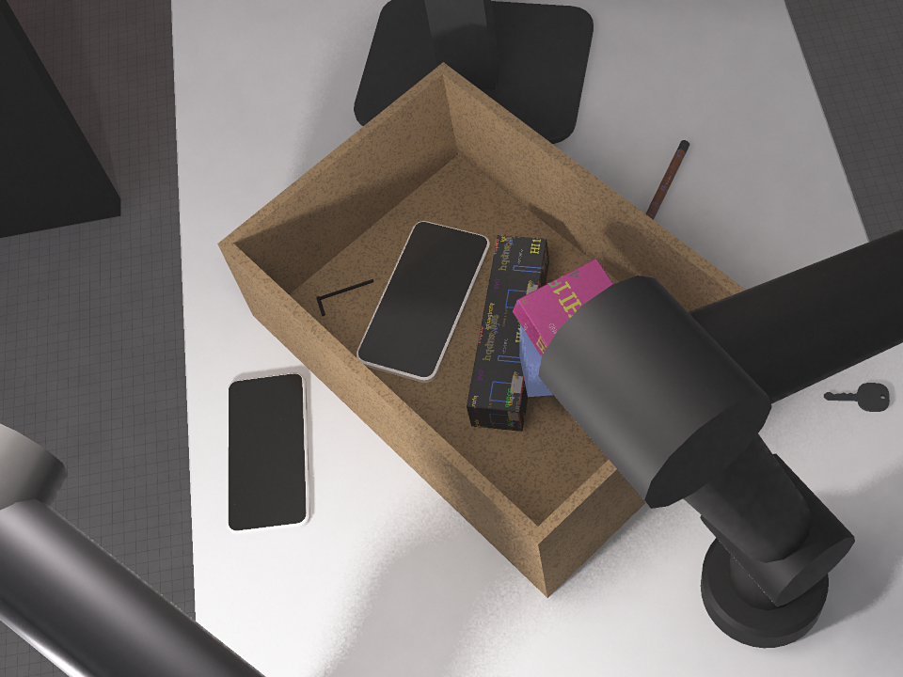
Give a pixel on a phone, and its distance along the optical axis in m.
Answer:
[423,301], 1.199 m

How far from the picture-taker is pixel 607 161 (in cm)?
126.4

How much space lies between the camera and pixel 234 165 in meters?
1.315

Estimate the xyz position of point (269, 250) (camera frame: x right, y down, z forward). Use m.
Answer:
(-0.158, -0.076, 1.165)

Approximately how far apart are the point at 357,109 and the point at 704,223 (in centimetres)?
35.8

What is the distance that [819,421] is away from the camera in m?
1.110

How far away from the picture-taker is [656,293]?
60.1 centimetres

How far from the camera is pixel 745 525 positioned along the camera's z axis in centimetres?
77.4

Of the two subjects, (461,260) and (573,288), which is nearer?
(573,288)

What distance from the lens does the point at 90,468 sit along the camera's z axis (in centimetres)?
223.0

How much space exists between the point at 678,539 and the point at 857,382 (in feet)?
0.677

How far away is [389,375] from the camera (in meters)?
1.176

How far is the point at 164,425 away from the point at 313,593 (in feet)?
4.015

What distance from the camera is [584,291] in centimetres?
105.3

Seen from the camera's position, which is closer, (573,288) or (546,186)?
(573,288)

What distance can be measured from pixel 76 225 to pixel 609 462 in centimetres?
172.9

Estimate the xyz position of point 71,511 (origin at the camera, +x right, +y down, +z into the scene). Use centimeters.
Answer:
(-62.1, 28.2, 219.6)

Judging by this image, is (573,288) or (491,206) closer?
(573,288)
